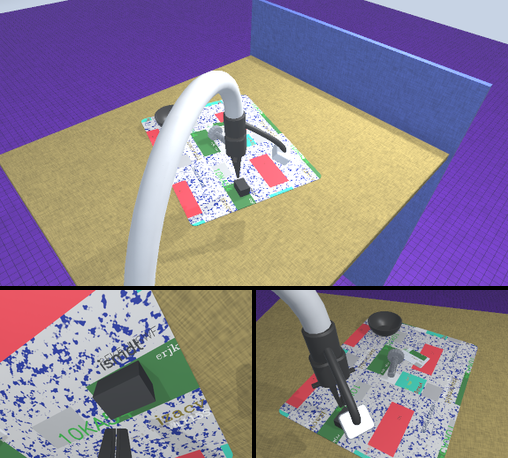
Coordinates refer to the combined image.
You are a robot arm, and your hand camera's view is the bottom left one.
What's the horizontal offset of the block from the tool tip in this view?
For the block: 0.6cm to the right.
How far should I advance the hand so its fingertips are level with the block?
That'd be 2.4cm.
